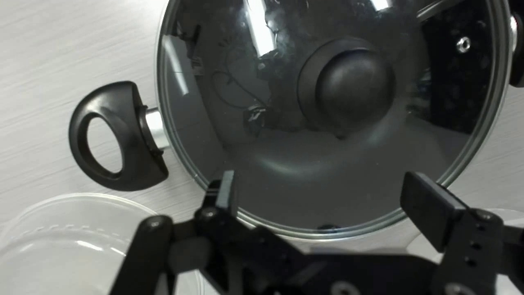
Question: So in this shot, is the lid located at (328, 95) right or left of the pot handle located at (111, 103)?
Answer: right

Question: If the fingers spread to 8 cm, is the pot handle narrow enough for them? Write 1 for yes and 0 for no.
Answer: 1

